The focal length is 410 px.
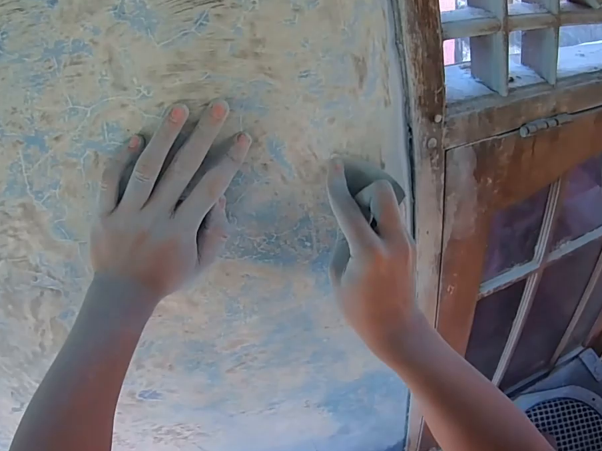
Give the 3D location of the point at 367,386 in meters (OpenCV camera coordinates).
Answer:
(0.107, 0.255, 0.610)

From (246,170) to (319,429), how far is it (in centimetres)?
55.2

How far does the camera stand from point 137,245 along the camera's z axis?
295 millimetres

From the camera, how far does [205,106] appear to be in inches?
11.22

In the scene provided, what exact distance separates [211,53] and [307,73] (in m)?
0.074

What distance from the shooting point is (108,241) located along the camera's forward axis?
29.4cm

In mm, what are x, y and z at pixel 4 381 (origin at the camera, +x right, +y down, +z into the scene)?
(-387, 201, 404)

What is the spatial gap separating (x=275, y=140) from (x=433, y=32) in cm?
16.0

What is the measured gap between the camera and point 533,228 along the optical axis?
51.3 centimetres

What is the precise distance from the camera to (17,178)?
27.0cm

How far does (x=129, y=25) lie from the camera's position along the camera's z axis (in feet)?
0.768

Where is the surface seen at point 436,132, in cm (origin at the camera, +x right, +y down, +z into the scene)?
(12.5, -8.7, 35.9)

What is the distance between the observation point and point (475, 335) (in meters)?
0.660

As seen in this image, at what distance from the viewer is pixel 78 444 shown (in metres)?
0.234

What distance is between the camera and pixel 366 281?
0.320 metres

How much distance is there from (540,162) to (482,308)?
0.928 feet
